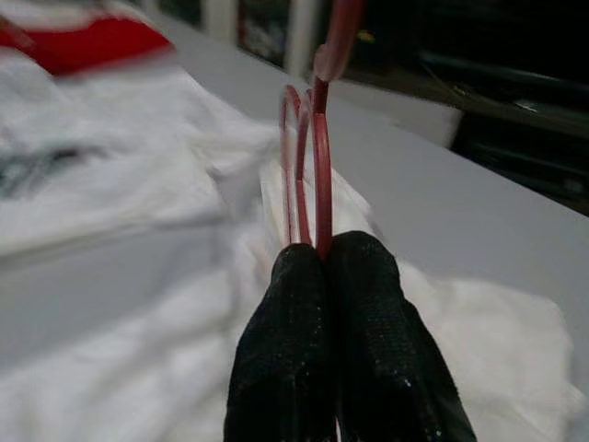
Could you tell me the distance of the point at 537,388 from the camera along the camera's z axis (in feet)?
0.835

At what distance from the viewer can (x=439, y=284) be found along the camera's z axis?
0.316 m

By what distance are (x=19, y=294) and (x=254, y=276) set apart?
0.549ft

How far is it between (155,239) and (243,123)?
0.268 meters

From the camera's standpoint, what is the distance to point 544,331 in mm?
297

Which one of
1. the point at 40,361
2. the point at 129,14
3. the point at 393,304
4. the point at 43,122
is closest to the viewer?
the point at 393,304

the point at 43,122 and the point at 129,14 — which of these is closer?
the point at 43,122

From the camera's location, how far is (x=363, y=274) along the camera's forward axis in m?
0.074

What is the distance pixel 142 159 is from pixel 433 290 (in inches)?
12.30

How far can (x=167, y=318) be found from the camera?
247mm

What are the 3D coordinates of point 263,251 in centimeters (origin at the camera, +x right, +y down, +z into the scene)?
(-2.8, 3.1, 33.7)

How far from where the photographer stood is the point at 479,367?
25.5 cm

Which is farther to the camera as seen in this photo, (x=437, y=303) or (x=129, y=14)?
(x=129, y=14)

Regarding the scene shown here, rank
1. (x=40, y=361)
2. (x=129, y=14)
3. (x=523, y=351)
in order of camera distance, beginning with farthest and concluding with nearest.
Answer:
(x=129, y=14), (x=523, y=351), (x=40, y=361)

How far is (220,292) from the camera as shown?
0.282 m

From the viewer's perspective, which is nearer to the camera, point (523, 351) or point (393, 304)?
point (393, 304)

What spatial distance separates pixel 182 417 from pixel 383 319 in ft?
0.541

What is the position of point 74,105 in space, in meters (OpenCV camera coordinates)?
(-0.309, -0.156, 0.524)

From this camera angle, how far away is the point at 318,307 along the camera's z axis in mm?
67

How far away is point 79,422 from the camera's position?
0.658 feet

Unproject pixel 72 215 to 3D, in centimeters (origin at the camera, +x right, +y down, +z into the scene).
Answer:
(-19.0, -0.2, 31.9)

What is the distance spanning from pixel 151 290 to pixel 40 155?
0.228 m
